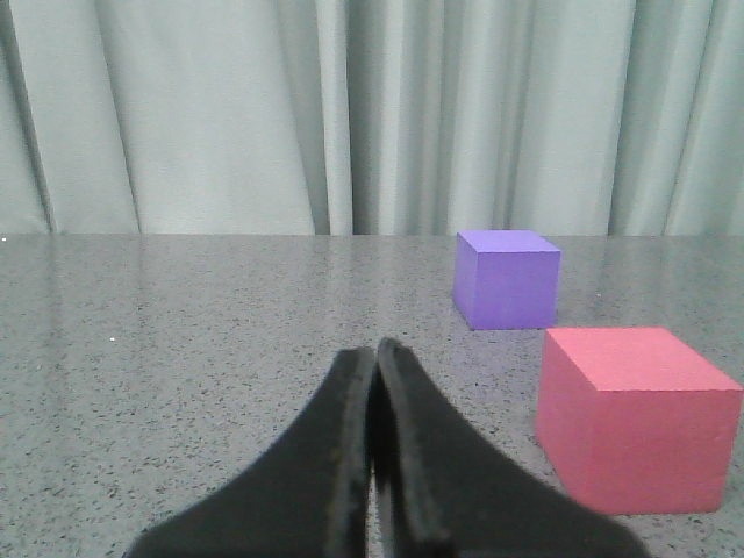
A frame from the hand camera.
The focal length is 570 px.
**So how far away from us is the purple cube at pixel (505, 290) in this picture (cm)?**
41.0 centimetres.

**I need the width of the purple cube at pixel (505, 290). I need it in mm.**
79 millimetres.

